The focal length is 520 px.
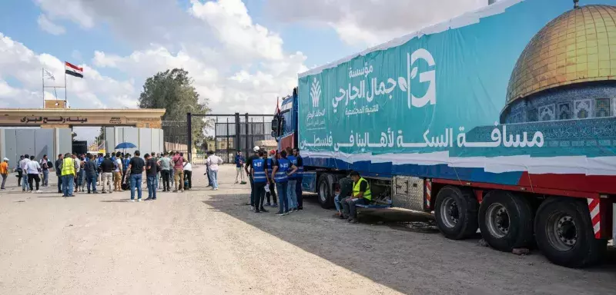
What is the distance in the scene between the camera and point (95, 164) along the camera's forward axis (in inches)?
817

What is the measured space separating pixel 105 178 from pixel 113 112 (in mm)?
18028

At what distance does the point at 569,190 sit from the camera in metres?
6.73

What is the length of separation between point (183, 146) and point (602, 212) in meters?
48.2

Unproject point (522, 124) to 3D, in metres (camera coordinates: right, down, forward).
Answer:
(3.04, -0.32, 7.34)

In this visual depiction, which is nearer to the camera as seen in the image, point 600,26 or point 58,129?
point 600,26

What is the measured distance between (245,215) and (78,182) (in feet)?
41.5

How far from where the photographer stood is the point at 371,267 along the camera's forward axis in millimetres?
7152

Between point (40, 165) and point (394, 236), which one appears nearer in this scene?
point (394, 236)

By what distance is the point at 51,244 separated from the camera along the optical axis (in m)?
9.28

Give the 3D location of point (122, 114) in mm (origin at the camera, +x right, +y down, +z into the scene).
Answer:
(-13319, -2409, 37188)

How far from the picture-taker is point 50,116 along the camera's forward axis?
37188 millimetres

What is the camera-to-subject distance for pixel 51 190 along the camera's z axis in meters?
23.2

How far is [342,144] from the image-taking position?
43.2 feet

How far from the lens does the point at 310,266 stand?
7.28m

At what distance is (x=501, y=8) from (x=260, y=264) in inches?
204

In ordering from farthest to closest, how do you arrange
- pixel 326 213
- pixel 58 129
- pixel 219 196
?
pixel 58 129 → pixel 219 196 → pixel 326 213

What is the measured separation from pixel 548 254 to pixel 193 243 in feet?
18.7

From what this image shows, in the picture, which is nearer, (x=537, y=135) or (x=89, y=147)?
(x=537, y=135)

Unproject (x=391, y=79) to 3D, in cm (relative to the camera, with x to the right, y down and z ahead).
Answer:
(173, -141, 1070)

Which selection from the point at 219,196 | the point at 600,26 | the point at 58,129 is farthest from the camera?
the point at 58,129

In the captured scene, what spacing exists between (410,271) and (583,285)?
206cm

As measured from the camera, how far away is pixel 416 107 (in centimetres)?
984
